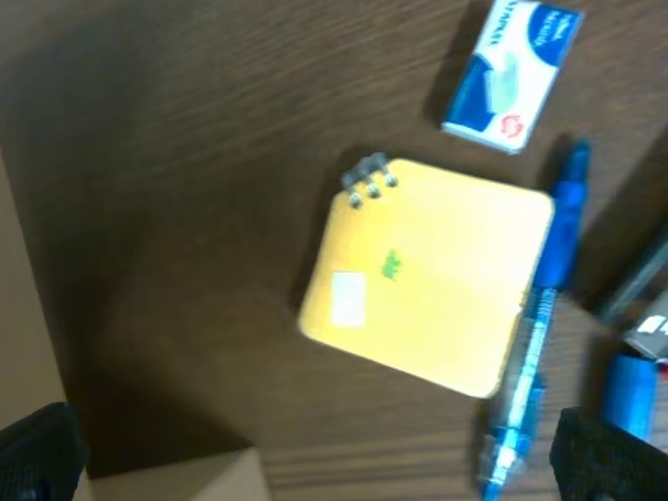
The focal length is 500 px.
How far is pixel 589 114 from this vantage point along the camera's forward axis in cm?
19.0

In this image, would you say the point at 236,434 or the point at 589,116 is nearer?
the point at 589,116

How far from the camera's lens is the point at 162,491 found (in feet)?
0.658

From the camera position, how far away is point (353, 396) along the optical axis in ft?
0.707

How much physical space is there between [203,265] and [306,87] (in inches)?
3.77

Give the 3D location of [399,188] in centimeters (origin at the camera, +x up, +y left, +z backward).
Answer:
(2.4, -2.6, -19.5)

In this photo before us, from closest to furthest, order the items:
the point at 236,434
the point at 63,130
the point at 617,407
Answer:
1. the point at 617,407
2. the point at 236,434
3. the point at 63,130

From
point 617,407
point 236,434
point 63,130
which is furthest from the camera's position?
point 63,130

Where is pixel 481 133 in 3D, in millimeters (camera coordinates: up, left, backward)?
(44, -55, -186)

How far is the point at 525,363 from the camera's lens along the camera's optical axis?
0.616 ft

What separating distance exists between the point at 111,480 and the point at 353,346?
0.482ft

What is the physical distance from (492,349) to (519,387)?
18 millimetres

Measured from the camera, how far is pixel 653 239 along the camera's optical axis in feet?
0.597

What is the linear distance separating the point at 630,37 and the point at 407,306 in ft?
0.430

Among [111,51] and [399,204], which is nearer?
[399,204]

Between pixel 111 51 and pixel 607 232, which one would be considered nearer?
pixel 607 232

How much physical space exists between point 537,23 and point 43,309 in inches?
10.67

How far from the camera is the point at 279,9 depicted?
8.79 inches

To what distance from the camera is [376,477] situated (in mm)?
213

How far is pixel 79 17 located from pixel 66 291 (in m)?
0.145

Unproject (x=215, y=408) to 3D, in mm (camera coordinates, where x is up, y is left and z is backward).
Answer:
(-75, 57, -234)

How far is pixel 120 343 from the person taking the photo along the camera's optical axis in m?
0.248

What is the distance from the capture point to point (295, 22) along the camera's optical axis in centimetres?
22.1
